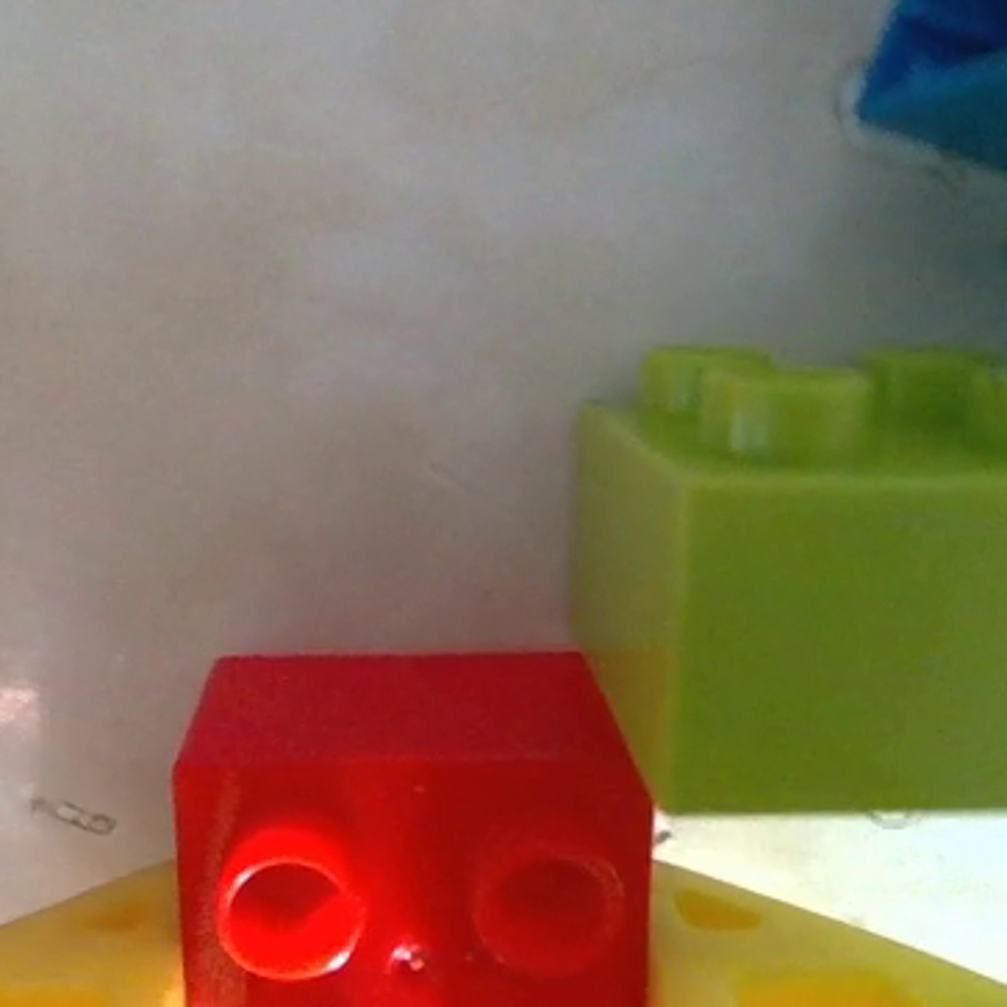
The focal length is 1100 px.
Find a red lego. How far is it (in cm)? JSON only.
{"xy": [414, 836], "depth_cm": 7.1}
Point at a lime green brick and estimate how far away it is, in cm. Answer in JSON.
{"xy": [922, 578], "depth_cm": 5.7}
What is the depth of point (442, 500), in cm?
8.7
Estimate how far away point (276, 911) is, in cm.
7.1
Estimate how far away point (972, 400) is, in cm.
6.8
